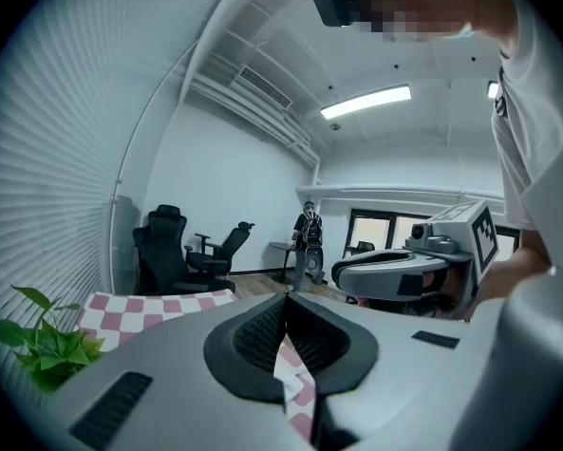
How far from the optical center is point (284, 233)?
132.72 inches

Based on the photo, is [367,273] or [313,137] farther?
[313,137]

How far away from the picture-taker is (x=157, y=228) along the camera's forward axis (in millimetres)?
942

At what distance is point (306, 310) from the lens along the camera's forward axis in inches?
3.31

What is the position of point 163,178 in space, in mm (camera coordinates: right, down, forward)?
(-1638, -653, 1594)

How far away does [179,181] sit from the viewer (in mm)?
1768

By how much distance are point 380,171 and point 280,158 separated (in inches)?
83.03

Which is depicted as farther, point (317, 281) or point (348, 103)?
point (317, 281)

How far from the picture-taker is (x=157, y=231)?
0.943 m

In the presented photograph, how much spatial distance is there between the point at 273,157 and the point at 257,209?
3.864 ft

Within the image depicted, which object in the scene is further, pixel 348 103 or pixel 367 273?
pixel 348 103

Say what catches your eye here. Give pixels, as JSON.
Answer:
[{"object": "person", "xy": [309, 242]}]

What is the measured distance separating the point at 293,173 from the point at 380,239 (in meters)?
2.448

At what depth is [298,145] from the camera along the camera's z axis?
273.8cm

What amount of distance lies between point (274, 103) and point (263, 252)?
2788mm

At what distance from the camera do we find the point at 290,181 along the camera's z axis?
324.1cm

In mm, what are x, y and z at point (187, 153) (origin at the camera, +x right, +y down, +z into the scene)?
(-1401, -1069, 1756)

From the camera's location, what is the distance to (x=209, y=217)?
217.2 cm
